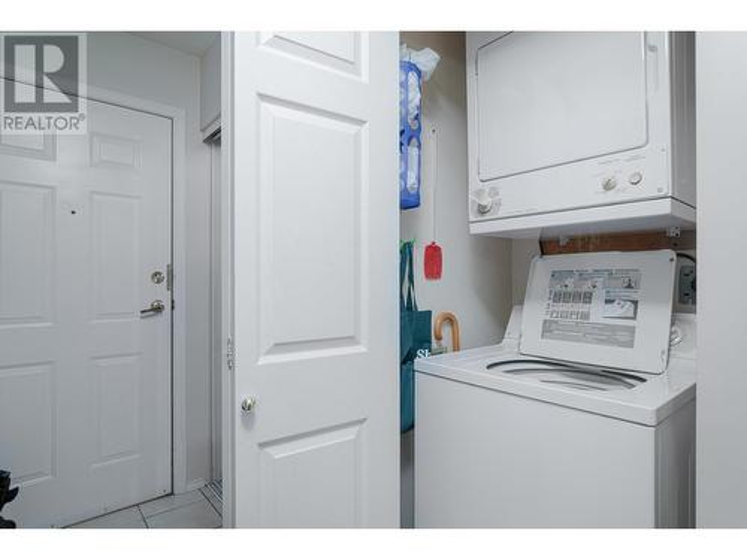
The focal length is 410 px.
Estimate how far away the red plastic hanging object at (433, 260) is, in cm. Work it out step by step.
Opposite edges: (433, 241), (432, 280)
Actual size ≈ 17.1 cm
Size in pixels = √((433 − 432)² + (280 − 241)²) = 39 px
Distance from the camera = focal length × actual size ÷ size in pixels = 410 × 17.1 ÷ 39 = 179.8 cm
